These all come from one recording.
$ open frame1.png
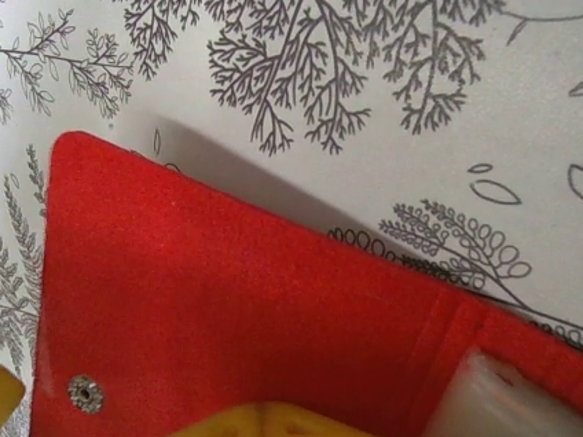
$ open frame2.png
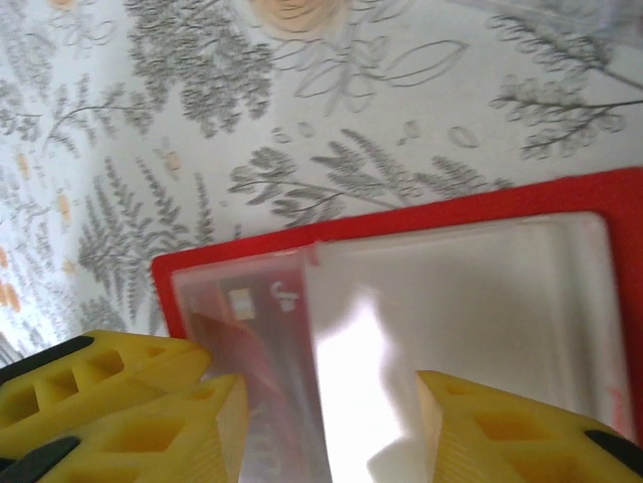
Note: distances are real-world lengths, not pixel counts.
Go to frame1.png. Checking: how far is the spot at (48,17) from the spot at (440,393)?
About 4.5 inches, straight-line.

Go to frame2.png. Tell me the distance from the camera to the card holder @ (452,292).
I'd estimate 3.9 inches.

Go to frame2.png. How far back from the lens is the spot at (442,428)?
It's about 2.8 inches away.

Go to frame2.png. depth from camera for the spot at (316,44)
4.4 inches from the camera.

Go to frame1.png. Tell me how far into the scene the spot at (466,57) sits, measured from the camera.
About 2.7 inches.

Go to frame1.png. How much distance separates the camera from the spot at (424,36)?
Roughly 2.8 inches from the viewpoint.

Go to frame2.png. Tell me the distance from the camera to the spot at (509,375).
The camera is 3.7 inches from the spot at (509,375).

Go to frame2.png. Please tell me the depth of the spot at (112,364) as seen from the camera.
Roughly 5.1 inches.

